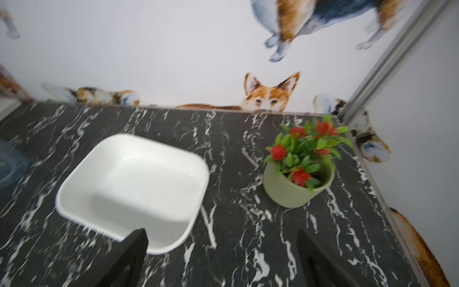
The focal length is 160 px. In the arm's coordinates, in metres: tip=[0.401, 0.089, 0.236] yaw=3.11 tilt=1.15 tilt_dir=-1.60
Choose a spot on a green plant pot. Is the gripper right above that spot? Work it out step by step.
Green plant pot: pixel (290, 195)
Going straight down, the gripper lands at: (224, 269)
Gap right in the picture ≈ 0.115 m
Gap up in the picture ≈ 0.095 m
Picture right, in the arm's axes = (cos(yaw), sin(yaw)) = (cos(3.11), sin(3.11)) = (-1.000, 0.032)
Picture up, in the arm's axes = (-sin(yaw), cos(yaw)) = (-0.032, -1.000)
Move = gap right × picture right + gap up × picture up = 0.115 × (-1.000, 0.032) + 0.095 × (-0.032, -1.000) = (-0.118, -0.091) m
Goal = tip + move = (0.401, 0.089) + (-0.118, -0.091) = (0.283, -0.002) m
Length of the move = √((-0.118)² + (-0.091)²) = 0.149 m
Lined up (within 0.02 m)? 0.149 ≥ 0.02, so no
